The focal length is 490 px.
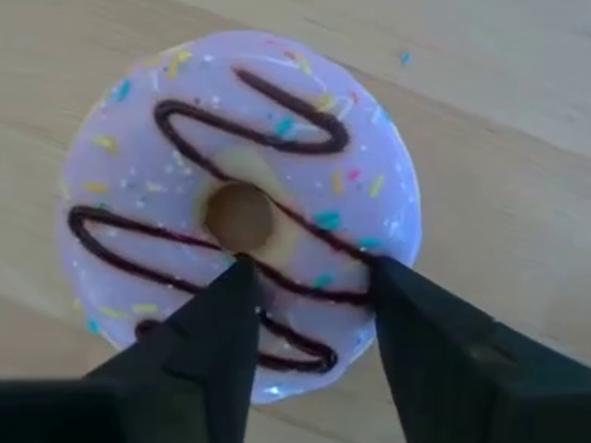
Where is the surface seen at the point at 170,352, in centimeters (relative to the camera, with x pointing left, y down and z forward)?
(1.6, 1.7, 6.3)

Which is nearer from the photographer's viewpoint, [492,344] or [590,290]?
[492,344]

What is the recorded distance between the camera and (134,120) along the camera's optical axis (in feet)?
0.323

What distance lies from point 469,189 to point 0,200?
0.412 ft

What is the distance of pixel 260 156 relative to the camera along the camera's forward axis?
0.320 feet

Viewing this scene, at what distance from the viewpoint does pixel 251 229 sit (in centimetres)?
10.9

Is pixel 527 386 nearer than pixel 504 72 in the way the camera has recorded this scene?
Yes

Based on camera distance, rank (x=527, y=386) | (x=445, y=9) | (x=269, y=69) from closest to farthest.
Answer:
(x=527, y=386) < (x=269, y=69) < (x=445, y=9)

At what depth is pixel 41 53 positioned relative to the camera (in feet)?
0.419

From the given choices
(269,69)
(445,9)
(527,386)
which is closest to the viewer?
(527,386)

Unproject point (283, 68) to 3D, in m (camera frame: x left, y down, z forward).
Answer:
(0.002, -0.030, 0.094)

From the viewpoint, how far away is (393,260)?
0.337 ft

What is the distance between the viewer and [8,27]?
0.128 metres

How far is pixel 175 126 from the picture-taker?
0.321ft

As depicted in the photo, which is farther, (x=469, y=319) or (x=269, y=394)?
(x=269, y=394)

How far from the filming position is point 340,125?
3.77 inches

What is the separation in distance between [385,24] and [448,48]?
0.017 meters

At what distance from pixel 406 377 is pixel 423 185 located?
53 millimetres

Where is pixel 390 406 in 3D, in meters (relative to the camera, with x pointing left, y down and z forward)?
(-0.024, 0.048, 0.128)

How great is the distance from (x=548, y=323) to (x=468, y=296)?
0.069ft

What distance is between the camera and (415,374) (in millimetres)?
86

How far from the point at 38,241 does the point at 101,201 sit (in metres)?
0.043
